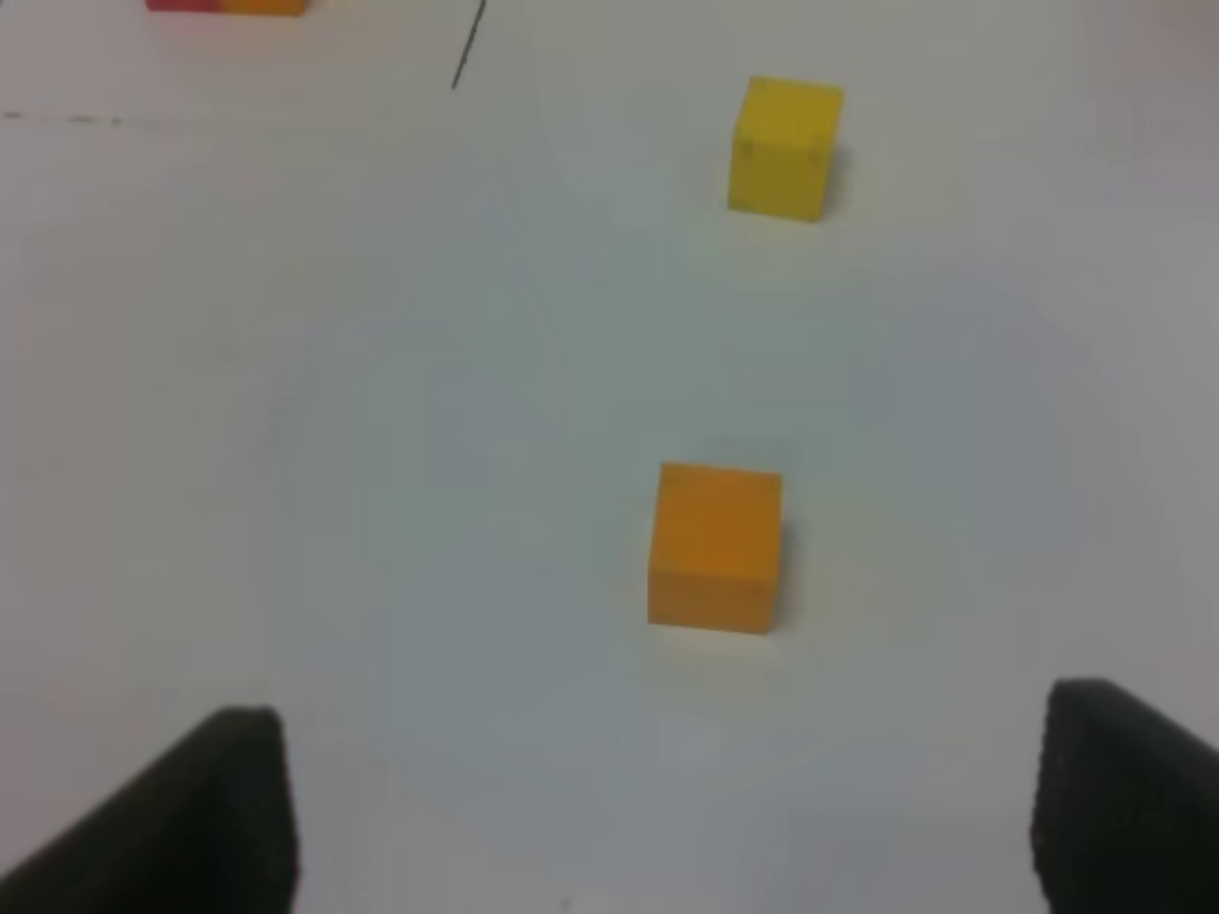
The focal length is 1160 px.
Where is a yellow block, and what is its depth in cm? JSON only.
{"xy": [789, 119], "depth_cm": 47.6}
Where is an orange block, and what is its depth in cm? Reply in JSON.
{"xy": [713, 566], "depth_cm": 35.3}
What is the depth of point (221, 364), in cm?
45.4
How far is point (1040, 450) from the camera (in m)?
0.43
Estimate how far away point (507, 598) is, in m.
0.39
